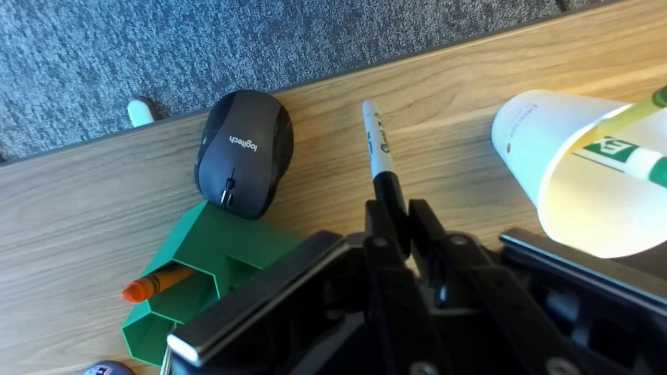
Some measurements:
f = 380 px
Tell me how far into the scene the spot at (x=63, y=131) sits, measured from the camera. 1108 millimetres
Can you tell how much farther the camera is from the spot at (x=76, y=277) than from the rack at (x=224, y=245)? 81 millimetres
From this vantage point, how far off is the mouse at (x=242, y=157)? 273 millimetres
which one is more distant the spot at (x=585, y=187) or the spot at (x=291, y=67) The spot at (x=291, y=67)
